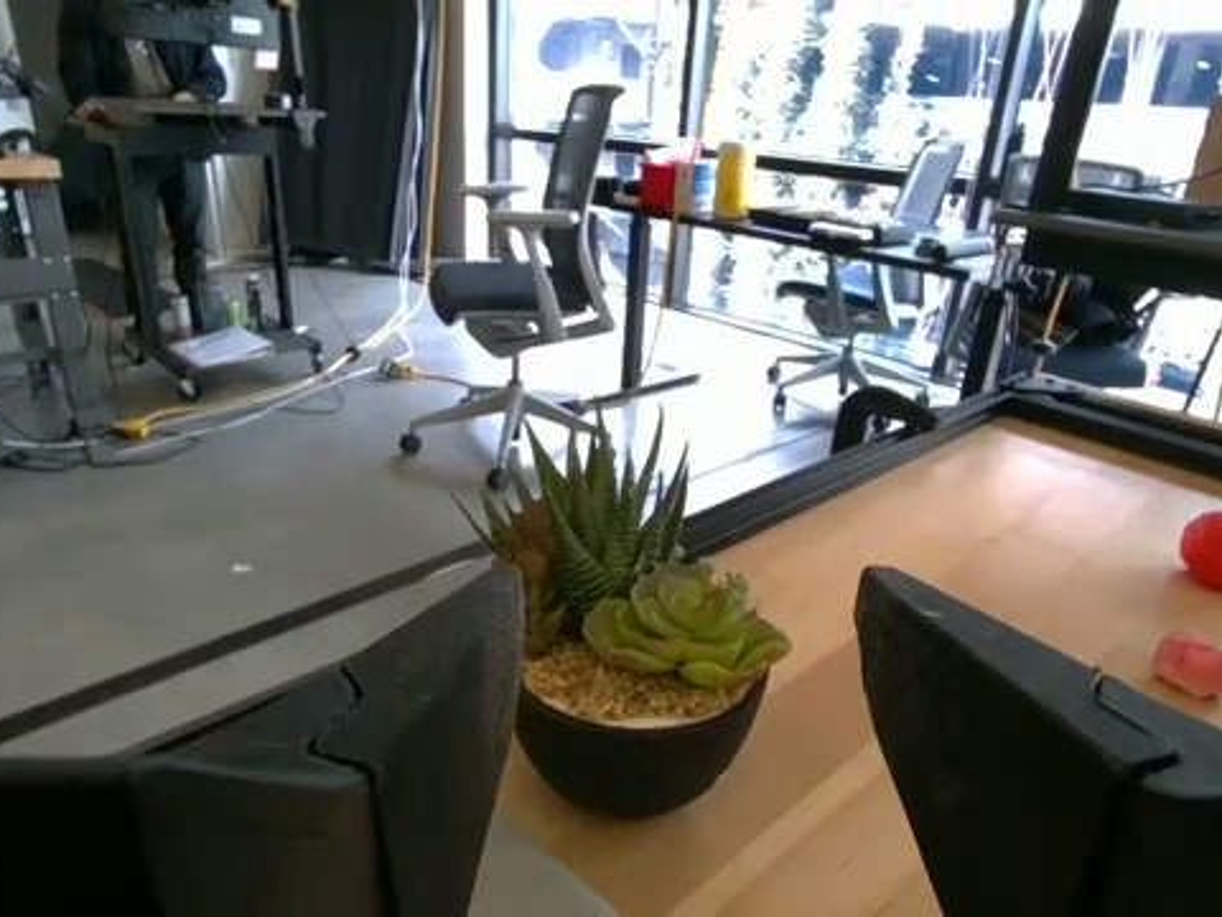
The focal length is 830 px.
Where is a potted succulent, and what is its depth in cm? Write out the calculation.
Pixel: (655, 648)
Edge pixels: (540, 487), (707, 788)
Size in the image = √((707 - 540)² + (788 - 487)²) = 344 px
True size ≈ 13.0 cm
Distance = focal length · true size / size in the image = 830 · 13.0 / 344 = 31.4 cm
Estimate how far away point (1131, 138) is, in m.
2.811
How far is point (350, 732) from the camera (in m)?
0.064
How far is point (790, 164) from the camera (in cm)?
362.3
